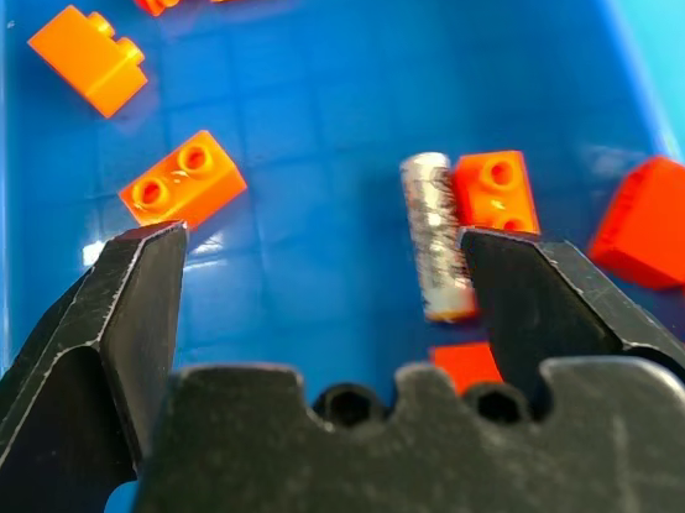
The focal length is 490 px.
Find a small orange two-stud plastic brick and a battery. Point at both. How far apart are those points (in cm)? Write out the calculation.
Small orange two-stud plastic brick: at (195, 179), depth ≈ 13.4 cm
Battery: at (446, 287), depth ≈ 12.4 cm
Offset across the image ≈ 7.2 cm
Depth offset = 13.4 − 12.4 = 1.0 cm
Total distance = √(offset across the image² + depth offset²) = √(7.2² + 1.0²) = 7.3 cm
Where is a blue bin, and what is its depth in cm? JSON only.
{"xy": [542, 43], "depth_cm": 15.5}
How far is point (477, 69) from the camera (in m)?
0.156
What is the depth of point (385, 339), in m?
0.134
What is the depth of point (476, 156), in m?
0.130
